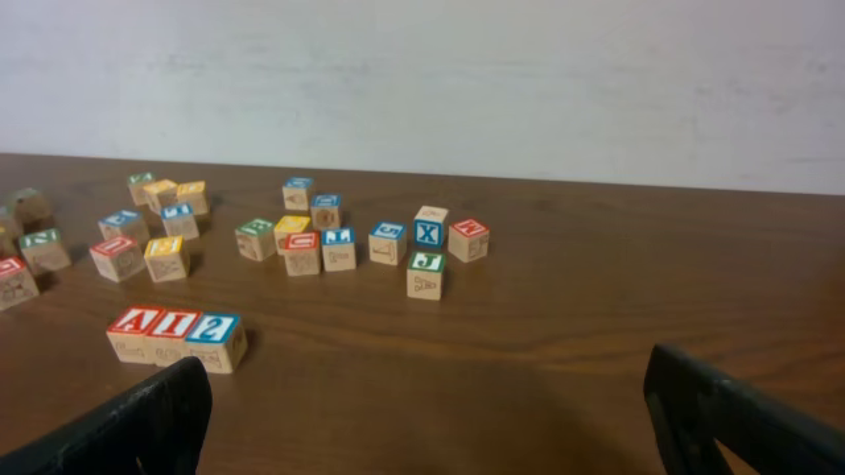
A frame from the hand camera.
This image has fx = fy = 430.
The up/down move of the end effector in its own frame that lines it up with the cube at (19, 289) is 5 inches down.
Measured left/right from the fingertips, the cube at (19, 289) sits 14 inches to the left.
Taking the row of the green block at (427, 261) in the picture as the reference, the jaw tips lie below it.
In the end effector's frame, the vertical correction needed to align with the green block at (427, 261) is 4 inches down.
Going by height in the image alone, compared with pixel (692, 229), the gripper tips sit lower.
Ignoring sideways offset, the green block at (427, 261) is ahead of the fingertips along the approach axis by 10 inches.
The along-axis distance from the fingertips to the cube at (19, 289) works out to 9 inches.
